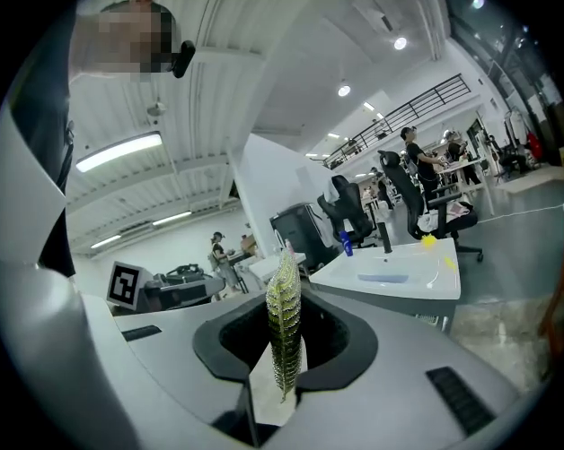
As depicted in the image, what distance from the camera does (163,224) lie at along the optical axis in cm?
357.0

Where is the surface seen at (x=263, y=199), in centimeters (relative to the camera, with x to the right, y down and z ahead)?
(-32.1, -44.6, 233.0)

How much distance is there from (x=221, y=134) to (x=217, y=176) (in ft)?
4.775

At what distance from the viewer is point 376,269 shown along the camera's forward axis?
60.0 cm

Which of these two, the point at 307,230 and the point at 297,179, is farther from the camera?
the point at 297,179

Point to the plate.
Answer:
[384, 277]

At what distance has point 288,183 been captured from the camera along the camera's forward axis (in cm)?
280.8

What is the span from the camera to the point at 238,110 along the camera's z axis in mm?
1499

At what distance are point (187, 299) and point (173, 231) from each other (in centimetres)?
483.7

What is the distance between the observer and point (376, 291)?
17.02 inches

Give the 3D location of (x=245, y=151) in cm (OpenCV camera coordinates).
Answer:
(-71.9, -142.8, 242.8)

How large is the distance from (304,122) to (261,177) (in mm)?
4231

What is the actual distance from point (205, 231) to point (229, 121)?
11.413 feet

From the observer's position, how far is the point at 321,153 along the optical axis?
6394 mm

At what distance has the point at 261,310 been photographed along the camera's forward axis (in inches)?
3.33

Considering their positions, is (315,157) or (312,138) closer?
(312,138)

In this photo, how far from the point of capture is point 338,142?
5603 millimetres

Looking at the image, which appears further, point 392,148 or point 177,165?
point 392,148
